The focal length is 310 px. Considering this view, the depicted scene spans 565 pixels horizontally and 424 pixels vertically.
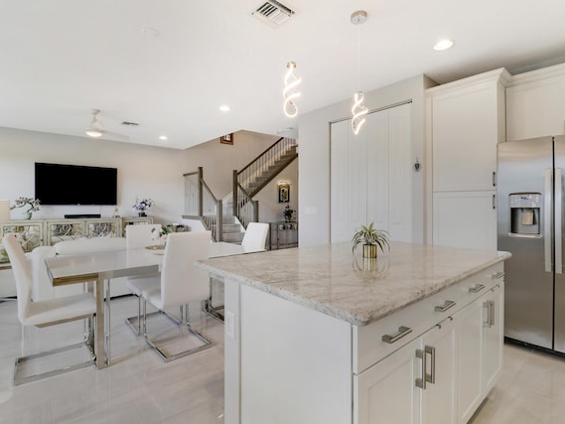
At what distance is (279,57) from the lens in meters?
2.79

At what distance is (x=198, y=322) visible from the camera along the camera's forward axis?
328cm

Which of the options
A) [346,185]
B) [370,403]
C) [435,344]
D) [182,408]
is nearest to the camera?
[370,403]

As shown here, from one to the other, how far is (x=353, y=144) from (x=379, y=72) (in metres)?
0.95

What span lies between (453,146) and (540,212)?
95cm

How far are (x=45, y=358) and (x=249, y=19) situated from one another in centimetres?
314

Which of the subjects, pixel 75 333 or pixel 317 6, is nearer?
pixel 317 6

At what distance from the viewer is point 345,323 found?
3.23 feet

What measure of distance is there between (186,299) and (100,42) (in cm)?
228

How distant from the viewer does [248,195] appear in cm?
807

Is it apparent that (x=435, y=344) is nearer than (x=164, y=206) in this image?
Yes

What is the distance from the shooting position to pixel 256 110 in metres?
4.33

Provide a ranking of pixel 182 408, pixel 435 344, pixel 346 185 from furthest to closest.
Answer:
pixel 346 185 → pixel 182 408 → pixel 435 344

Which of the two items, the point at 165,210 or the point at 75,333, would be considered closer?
the point at 75,333

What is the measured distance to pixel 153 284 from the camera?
2.93 m

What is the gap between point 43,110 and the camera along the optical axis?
14.0 ft

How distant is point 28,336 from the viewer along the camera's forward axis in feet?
9.46

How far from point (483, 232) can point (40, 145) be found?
289 inches

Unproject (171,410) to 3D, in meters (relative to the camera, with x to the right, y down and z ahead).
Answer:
(-0.69, 1.23, 1.86)

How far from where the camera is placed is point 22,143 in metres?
5.60

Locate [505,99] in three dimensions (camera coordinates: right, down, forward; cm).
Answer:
(219, -110, 309)

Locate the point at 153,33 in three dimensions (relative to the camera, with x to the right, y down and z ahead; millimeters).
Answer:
(-1024, -1414, 2381)

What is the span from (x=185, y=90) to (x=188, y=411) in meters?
3.24
